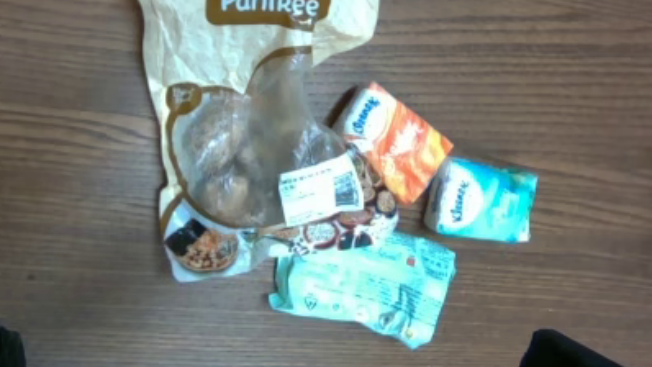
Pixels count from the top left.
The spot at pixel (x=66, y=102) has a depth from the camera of 0.308 meters.
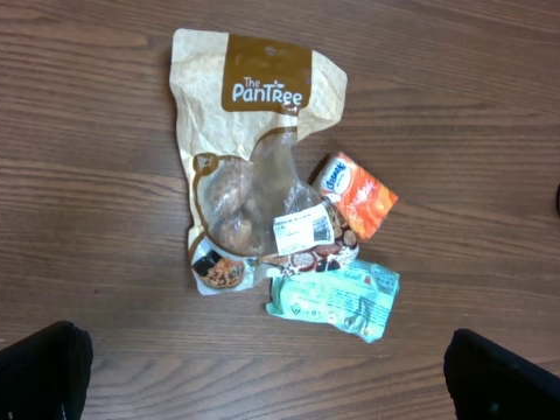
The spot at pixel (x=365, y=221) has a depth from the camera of 0.358 meters.
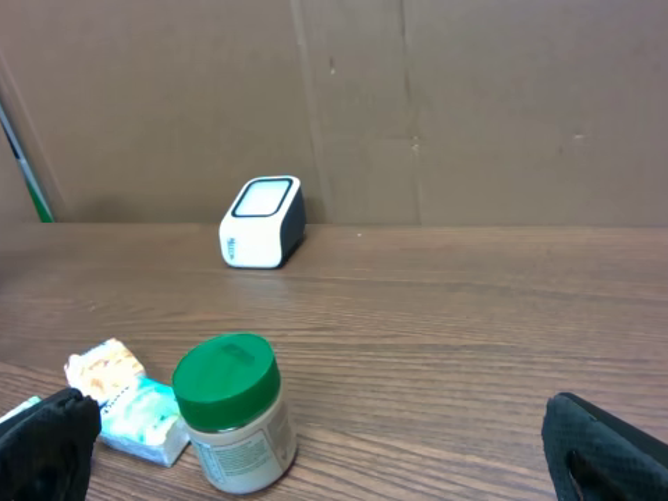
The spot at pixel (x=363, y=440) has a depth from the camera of 0.319 meters.
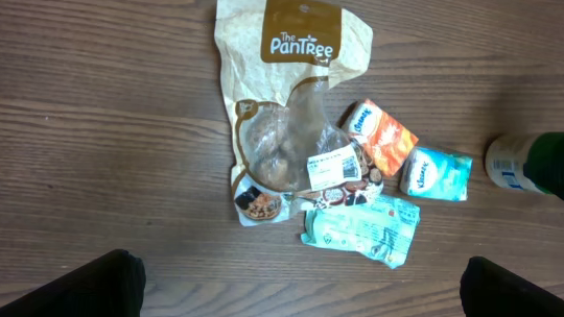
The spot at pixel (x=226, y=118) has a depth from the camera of 0.342 meters.
